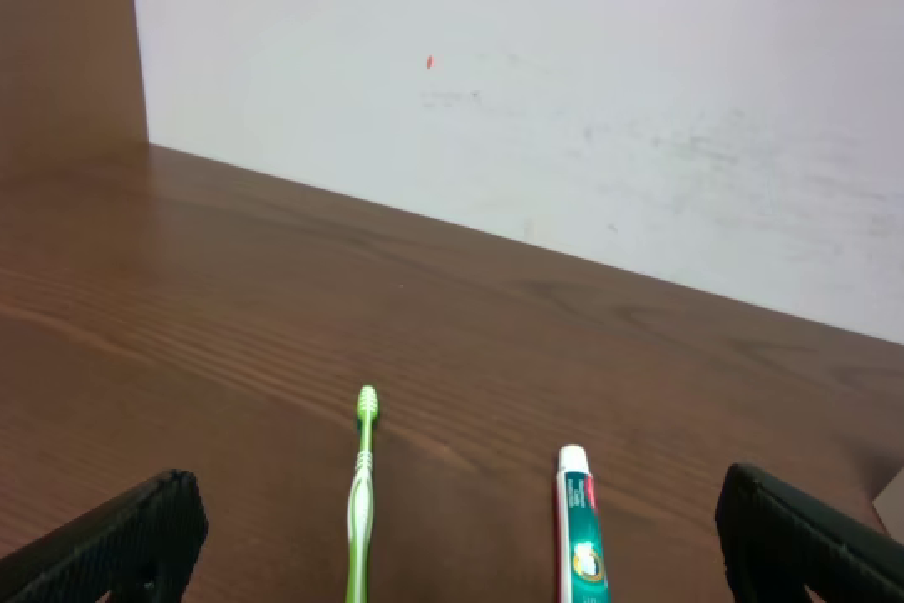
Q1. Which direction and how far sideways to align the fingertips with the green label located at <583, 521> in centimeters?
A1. right by 7.1

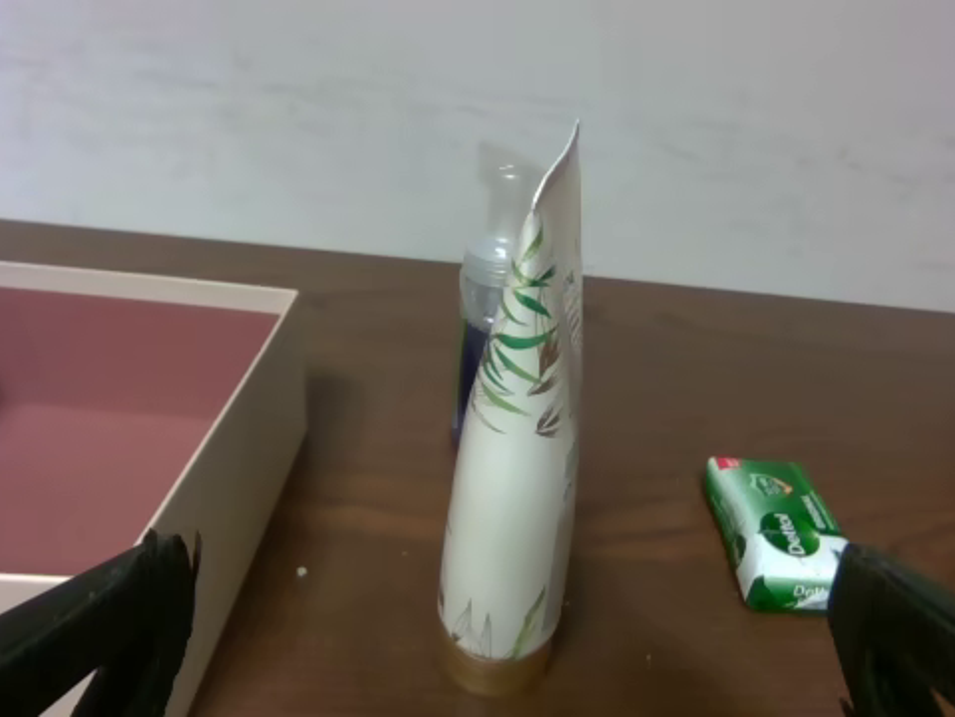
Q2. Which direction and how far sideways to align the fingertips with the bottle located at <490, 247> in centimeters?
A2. left by 1.1

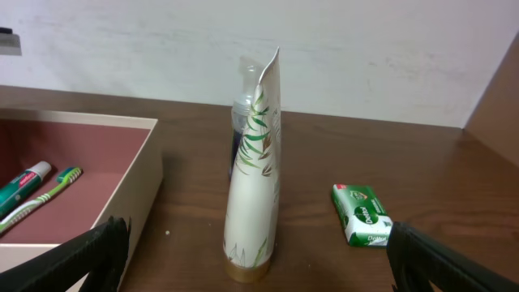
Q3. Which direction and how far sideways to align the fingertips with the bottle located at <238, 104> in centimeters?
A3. left by 2.4

